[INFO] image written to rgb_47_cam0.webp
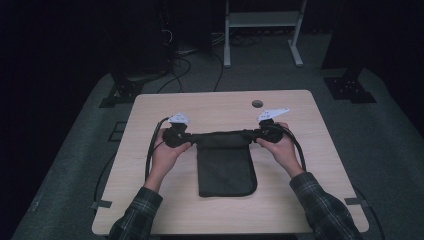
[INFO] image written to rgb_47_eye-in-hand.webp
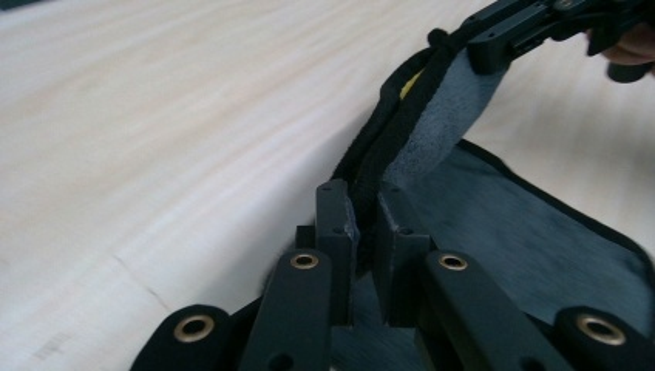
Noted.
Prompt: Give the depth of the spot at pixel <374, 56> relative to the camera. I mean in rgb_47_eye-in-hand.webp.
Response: 32.0 centimetres

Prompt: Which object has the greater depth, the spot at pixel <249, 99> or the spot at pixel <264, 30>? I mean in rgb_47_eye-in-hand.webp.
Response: the spot at pixel <264, 30>

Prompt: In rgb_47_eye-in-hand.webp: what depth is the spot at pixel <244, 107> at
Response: 25.6 centimetres

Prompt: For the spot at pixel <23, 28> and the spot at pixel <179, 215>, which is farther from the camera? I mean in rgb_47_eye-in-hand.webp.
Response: the spot at pixel <23, 28>

